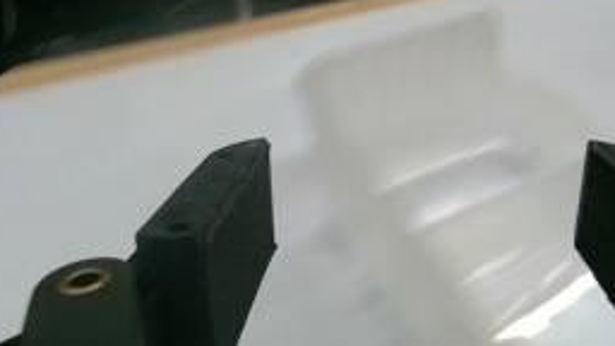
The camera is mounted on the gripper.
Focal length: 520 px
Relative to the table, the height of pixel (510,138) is 1.6 centimetres.
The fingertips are 14.0 centimetres off the table.
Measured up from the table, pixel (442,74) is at 6.4 centimetres.
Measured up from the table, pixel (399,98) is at 5.7 centimetres.
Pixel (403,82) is 6.6 centimetres above the table.
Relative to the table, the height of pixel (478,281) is 0.0 centimetres.
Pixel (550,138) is 3.0 centimetres above the table.
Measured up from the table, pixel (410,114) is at 4.5 centimetres.
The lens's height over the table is 22.0 centimetres.
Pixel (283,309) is 0.0 centimetres above the table.
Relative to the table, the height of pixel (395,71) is 7.4 centimetres.
